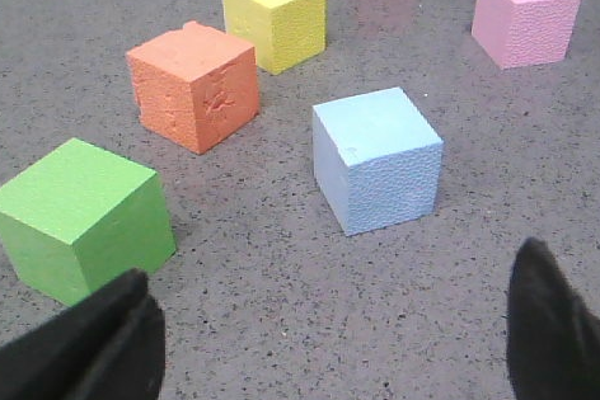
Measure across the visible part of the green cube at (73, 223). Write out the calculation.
Actual size ≈ 8.6 cm
Edge pixels: (8, 255), (159, 182)
Size in pixels = √((159 - 8)² + (255 - 182)²) = 168 px
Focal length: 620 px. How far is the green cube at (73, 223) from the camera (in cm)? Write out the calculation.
Depth = focal length × actual size / size in pixels = 620 × 8.6 / 168 = 31.7 cm
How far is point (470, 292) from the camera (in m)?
0.35
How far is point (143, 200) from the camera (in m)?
0.33
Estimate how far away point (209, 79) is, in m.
0.41
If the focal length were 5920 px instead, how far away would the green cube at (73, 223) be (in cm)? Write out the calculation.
Depth = focal length × actual size / size in pixels = 5920 × 8.6 / 168 = 303.0 cm
